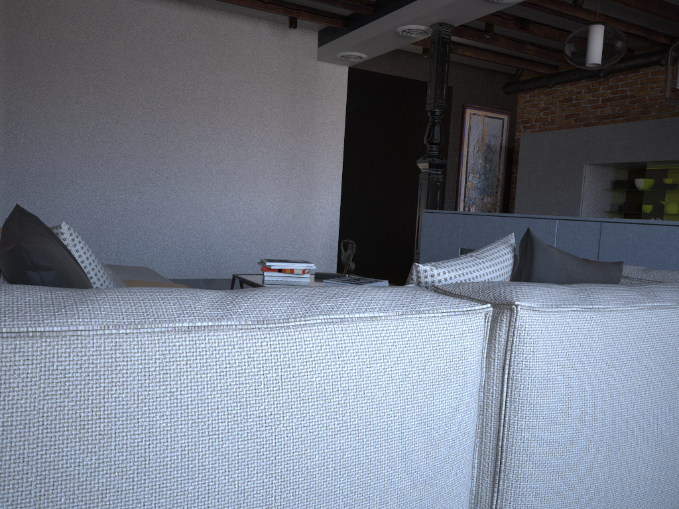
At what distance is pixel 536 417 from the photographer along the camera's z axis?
3.75 feet

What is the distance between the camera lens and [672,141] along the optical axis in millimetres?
5302

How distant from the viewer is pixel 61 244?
1503 millimetres

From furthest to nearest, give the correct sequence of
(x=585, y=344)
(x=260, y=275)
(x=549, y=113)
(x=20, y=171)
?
(x=549, y=113) > (x=20, y=171) > (x=260, y=275) > (x=585, y=344)

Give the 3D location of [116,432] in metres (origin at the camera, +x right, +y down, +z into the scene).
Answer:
(-0.29, 0.23, 0.76)

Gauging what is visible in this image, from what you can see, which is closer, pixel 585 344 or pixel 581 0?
pixel 585 344

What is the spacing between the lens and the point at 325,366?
915 millimetres

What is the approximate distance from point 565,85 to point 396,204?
268 cm

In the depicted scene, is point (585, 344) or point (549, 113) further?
point (549, 113)

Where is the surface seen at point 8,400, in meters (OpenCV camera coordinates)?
(-0.40, 0.17, 0.71)

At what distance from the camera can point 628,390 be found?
125 centimetres

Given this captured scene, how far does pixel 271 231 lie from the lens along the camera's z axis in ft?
21.1

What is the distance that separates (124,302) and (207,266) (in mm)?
5386

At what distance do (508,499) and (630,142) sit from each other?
5.39 m

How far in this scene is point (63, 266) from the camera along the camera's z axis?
1.26 metres

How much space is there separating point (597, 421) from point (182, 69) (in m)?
5.51

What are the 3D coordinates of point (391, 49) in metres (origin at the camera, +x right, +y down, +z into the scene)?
(0.52, -2.08, 5.84)

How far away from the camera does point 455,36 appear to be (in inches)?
233

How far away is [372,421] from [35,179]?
207 inches

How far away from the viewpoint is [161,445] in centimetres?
79

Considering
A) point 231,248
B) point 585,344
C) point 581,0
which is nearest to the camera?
point 585,344

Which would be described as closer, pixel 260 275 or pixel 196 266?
pixel 260 275

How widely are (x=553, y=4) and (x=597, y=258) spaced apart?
2.84m
